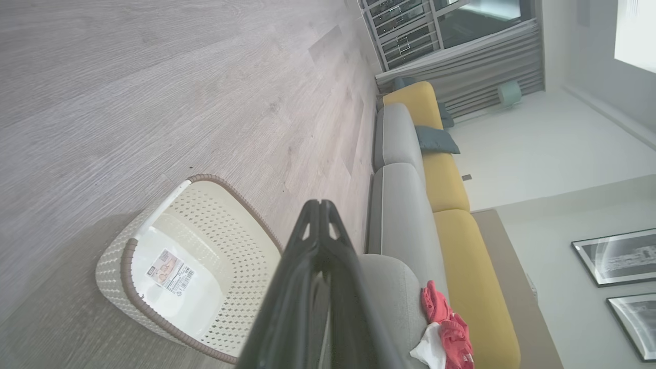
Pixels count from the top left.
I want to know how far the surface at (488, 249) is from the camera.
220.5 cm
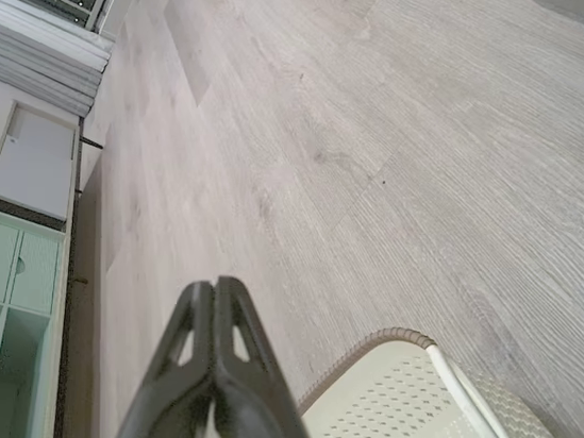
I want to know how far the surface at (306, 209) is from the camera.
96.6 cm
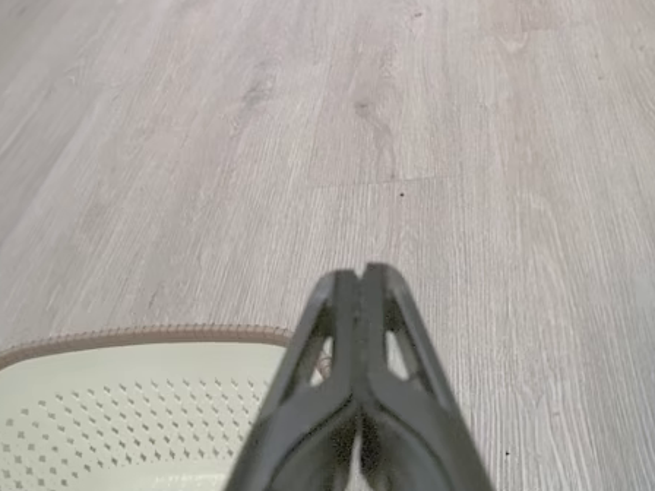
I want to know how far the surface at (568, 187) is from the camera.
77.9 cm
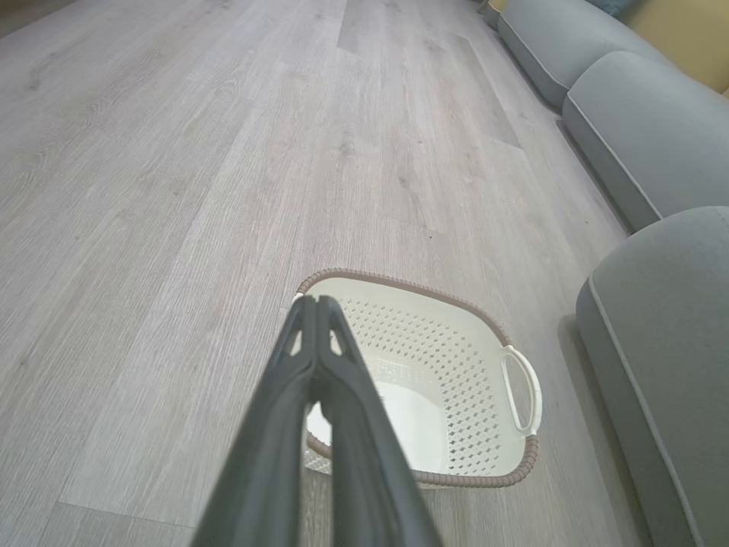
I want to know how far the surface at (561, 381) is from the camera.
73.7 cm
